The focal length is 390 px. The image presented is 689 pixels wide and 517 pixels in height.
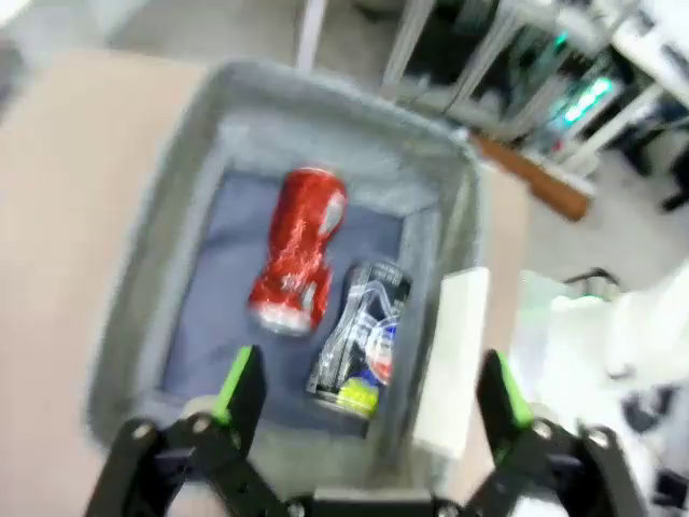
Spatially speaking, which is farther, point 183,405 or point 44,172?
point 44,172

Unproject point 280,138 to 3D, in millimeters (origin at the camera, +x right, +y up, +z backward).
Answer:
(-53, 105, -313)

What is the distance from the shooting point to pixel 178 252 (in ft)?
0.927

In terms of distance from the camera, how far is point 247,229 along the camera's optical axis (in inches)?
12.58

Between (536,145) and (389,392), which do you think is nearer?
(389,392)

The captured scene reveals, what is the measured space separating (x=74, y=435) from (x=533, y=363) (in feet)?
1.697

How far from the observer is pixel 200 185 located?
298mm

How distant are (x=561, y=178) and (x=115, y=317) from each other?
5.556 ft

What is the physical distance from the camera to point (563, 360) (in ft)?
1.363

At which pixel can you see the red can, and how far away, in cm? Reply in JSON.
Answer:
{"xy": [299, 251], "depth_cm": 27.2}

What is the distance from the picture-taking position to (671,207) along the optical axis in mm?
1547

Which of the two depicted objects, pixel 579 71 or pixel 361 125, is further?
pixel 579 71

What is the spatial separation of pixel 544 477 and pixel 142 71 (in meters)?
0.472

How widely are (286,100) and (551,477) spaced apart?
28.7 cm

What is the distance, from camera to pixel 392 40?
1.521 metres

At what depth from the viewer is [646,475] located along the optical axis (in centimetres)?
48.3

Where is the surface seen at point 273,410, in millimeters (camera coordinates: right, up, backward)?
(-54, -112, -281)

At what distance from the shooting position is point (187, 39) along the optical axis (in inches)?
55.81
